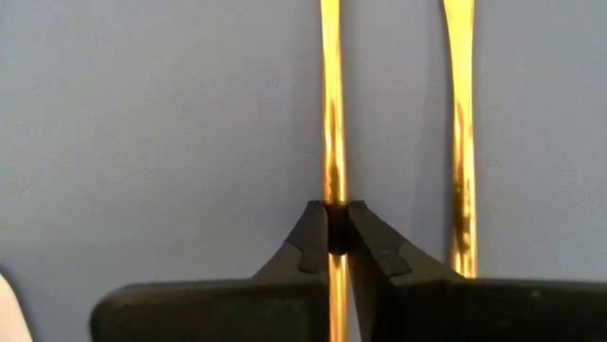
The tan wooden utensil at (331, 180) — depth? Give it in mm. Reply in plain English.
107 mm, roughly.

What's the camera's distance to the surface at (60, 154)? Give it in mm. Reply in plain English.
The surface at (60, 154) sits about 111 mm away.

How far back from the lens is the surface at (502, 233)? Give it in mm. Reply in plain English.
Depth: 108 mm.

